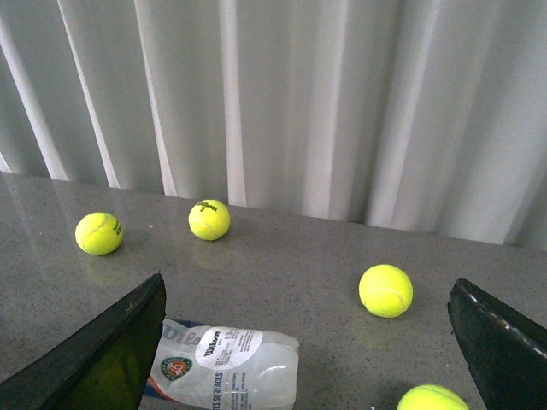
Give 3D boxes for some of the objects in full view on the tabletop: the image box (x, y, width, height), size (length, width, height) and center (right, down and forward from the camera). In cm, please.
yellow tennis ball: [359, 265, 54, 54]; [6.1, 4.3, 6.5]; [14.3, 12.1, 44.0] cm

